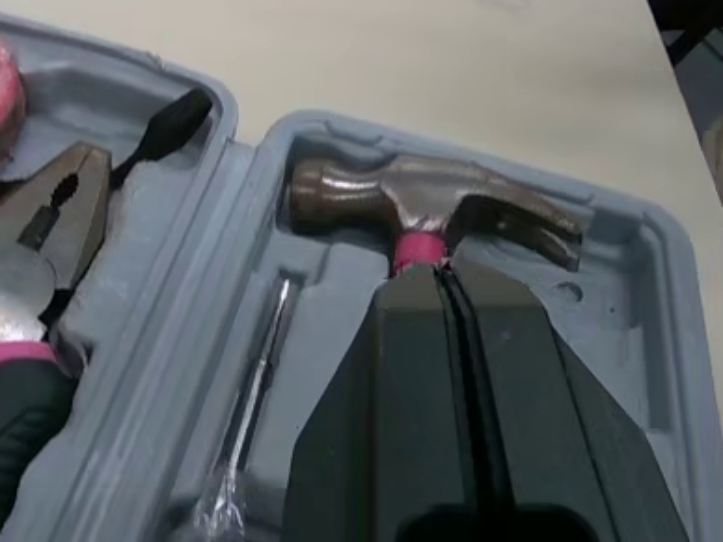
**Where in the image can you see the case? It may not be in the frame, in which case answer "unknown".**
(x=640, y=285)

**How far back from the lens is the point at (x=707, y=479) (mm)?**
162 mm.

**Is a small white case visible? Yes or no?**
No.

